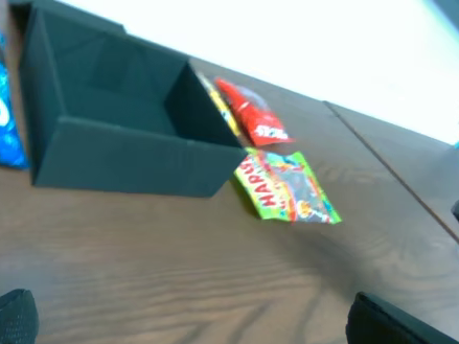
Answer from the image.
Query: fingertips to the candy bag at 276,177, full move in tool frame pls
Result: right 12.8 centimetres, then down 13.3 centimetres, then forward 38.6 centimetres
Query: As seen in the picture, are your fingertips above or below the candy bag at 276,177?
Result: below
